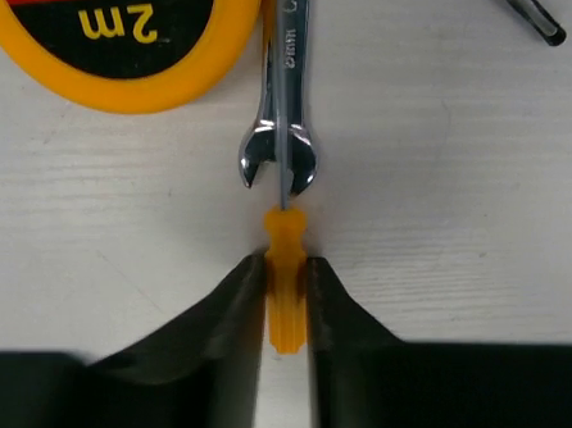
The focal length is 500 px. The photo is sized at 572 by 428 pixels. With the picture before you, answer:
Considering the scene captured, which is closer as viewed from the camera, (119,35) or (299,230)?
(119,35)

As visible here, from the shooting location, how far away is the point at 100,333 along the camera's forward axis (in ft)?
0.534

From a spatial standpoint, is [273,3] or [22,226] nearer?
[273,3]

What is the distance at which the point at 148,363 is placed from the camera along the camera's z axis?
0.071 metres

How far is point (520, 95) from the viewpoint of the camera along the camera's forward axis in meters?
0.121

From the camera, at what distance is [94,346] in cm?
16.5

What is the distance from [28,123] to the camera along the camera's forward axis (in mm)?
126

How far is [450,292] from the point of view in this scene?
15.3 cm

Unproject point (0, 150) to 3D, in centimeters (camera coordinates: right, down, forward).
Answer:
(-7.3, -1.6, 12.9)

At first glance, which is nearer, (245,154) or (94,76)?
(94,76)

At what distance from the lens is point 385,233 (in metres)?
0.142

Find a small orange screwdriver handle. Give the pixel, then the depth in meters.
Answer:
(285,309), 0.146 meters

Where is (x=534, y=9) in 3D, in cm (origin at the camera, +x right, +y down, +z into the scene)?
(5.6, -4.6, 11.0)

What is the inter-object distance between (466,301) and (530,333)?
0.028m

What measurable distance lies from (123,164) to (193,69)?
43 mm

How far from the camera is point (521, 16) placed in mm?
111

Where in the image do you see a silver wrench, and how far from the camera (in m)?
(284, 48), 0.114 m

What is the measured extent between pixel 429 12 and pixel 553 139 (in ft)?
0.157

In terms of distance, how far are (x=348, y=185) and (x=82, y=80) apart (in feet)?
0.226
